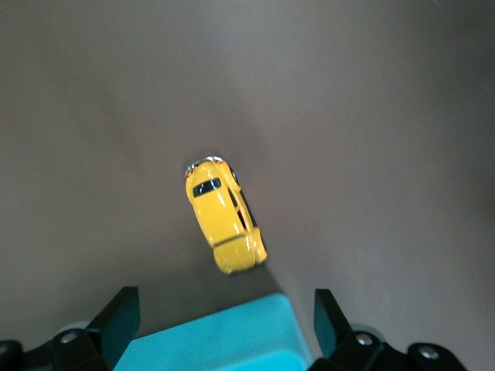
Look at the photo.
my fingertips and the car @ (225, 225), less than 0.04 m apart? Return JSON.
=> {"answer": false}
